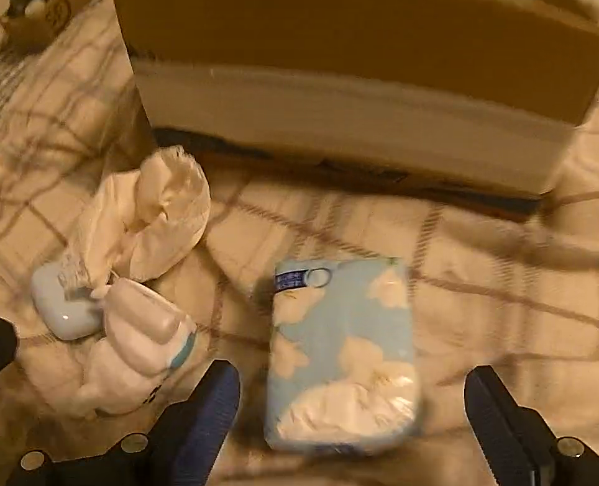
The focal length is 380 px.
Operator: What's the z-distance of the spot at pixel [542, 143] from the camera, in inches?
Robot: 5.3 in.
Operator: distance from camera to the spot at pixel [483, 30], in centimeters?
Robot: Maybe 10.8 cm.
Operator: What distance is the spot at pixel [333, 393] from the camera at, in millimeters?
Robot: Roughly 122 mm from the viewpoint.
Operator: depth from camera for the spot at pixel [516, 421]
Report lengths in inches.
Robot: The spot at pixel [516, 421] sits about 2.6 in away.
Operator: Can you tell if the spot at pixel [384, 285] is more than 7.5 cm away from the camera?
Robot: Yes.
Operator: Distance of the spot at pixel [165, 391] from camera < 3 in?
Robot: No.
